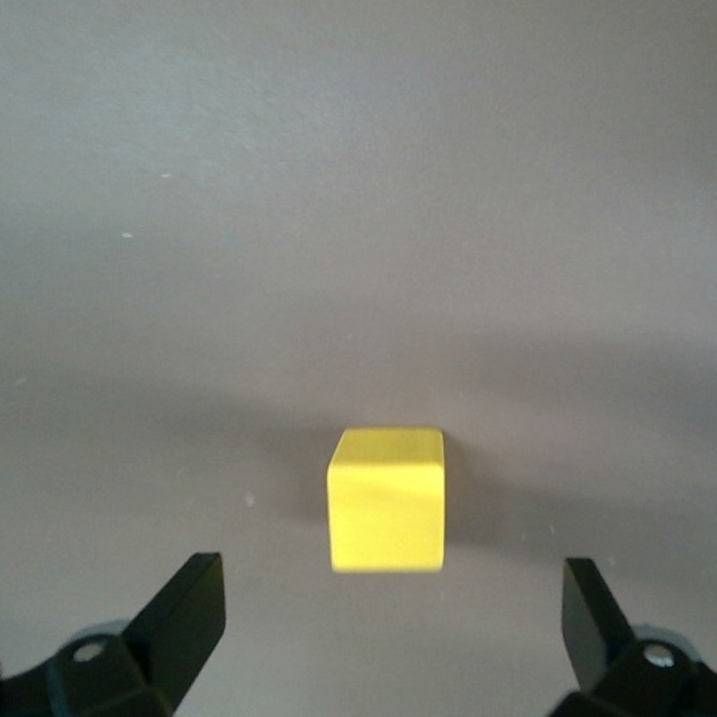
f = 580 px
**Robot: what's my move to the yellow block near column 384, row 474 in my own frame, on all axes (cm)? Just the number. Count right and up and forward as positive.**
(-1.0, 0.4, 7.8)

